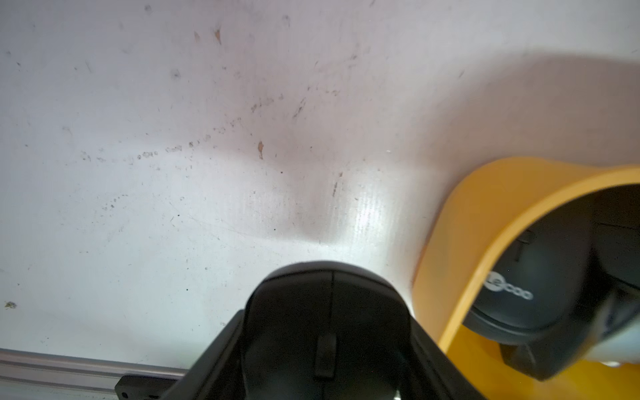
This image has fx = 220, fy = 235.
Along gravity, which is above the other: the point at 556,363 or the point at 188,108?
It's the point at 556,363.
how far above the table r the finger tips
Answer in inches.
I'd estimate 3.1 inches.
